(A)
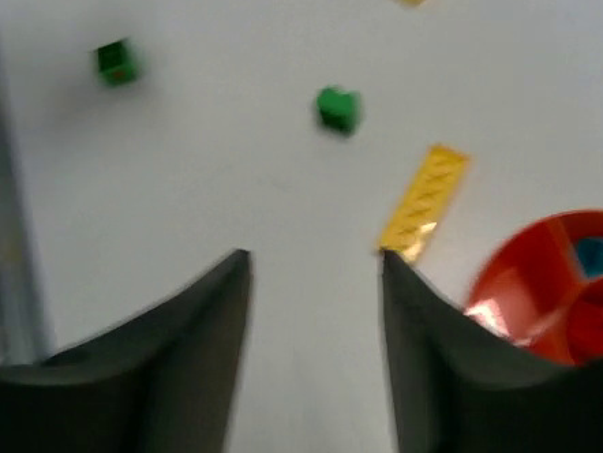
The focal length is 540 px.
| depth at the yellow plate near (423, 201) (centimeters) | 39.2 |
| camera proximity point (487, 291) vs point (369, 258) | point (487, 291) |
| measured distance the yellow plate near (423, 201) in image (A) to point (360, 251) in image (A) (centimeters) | 6.0 |
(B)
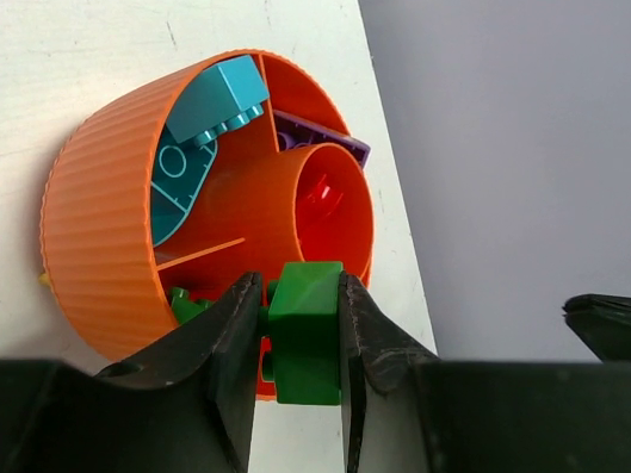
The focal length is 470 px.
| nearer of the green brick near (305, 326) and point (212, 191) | green brick near (305, 326) |
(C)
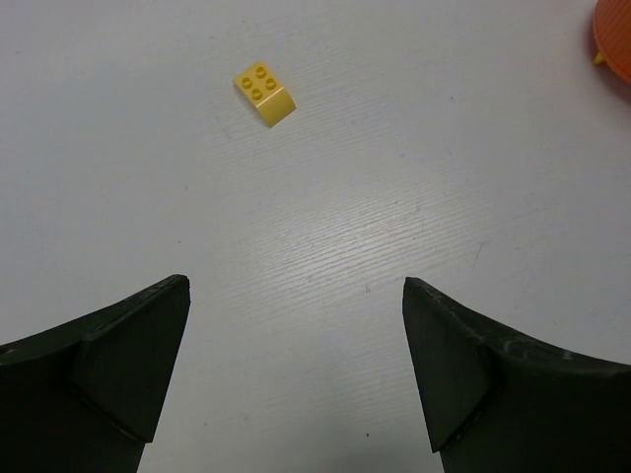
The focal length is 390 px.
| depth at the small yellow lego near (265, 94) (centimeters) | 35.1 |
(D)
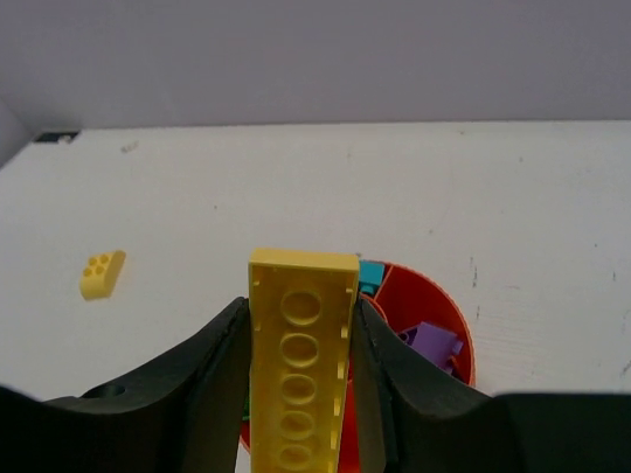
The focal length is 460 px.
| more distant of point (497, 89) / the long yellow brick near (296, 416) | point (497, 89) |
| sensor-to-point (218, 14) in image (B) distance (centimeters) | 31.0 |
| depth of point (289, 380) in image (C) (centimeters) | 31.0 |
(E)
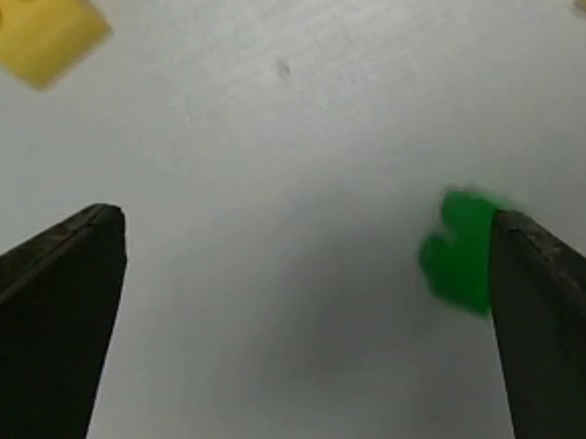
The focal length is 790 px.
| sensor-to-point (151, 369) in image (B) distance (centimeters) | 7.3 |
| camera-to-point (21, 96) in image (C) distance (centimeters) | 41.3 |
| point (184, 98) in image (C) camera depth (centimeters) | 38.4 |
